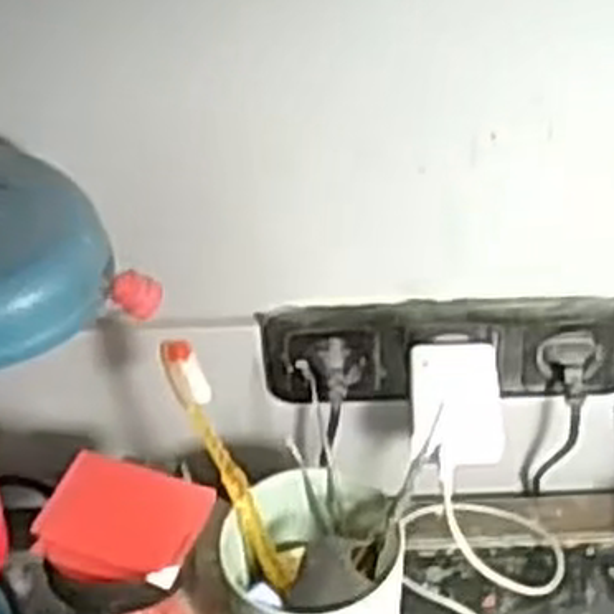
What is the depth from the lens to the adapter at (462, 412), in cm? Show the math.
Opposite edges: (457, 342), (457, 466)
Physical size parallel to the image plane ≈ 7.2 cm
Size in pixels = 466 - 342 = 124 px
Focal length ≈ 1220 px
Distance = focal length · physical size / size in pixels = 1220 · 7.2 / 124 = 70.8 cm
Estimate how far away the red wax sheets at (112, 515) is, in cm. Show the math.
Opposite edges: (42, 506), (189, 553)
Physical size parallel to the image plane ≈ 7.8 cm
Size in pixels = √((189 - 42)² + (553 - 506)²) = 154 px
Distance = focal length · physical size / size in pixels = 1220 · 7.8 / 154 = 61.8 cm
